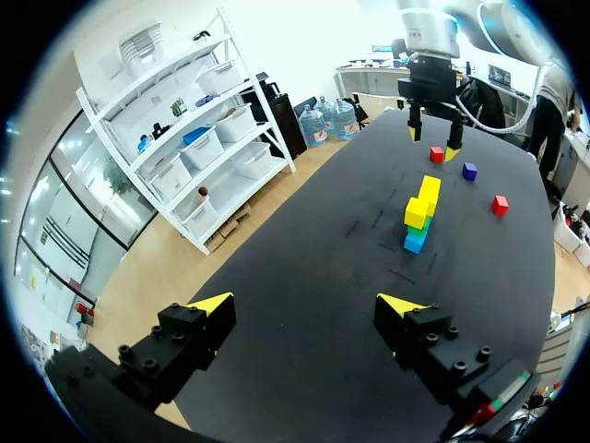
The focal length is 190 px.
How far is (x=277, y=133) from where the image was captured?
149.3 cm

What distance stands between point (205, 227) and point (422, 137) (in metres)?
1.498

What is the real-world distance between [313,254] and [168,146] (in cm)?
159.4

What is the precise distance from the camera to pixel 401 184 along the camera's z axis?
39.3 centimetres

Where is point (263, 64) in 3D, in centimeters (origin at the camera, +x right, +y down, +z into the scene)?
(-40.3, -160.7, 140.5)

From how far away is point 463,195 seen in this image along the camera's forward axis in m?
0.318

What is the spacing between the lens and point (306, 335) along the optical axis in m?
0.262

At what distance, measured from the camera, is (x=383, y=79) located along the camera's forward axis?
1926 mm

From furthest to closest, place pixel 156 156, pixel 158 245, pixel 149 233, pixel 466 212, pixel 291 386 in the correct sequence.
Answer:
pixel 149 233 > pixel 158 245 > pixel 156 156 > pixel 466 212 > pixel 291 386

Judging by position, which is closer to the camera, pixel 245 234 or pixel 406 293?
pixel 406 293

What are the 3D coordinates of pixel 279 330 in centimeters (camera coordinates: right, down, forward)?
(-3.8, 16.8, 27.7)

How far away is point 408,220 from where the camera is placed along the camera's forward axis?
0.254 metres

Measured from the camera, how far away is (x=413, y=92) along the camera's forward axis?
8.53 inches

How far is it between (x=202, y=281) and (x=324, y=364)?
1363 millimetres

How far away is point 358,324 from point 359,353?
0.046 m

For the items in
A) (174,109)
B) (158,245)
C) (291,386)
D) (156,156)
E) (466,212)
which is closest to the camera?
(291,386)

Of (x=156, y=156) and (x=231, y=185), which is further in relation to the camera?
(x=231, y=185)

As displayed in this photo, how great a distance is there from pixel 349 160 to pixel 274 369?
0.508 meters

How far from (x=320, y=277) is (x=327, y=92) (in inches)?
99.83

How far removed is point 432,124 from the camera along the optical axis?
52.8 centimetres

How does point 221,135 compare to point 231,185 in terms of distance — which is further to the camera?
point 231,185

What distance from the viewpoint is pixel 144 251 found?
1.827m

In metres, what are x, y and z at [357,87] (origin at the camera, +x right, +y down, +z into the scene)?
(0.761, -1.965, 2.171)
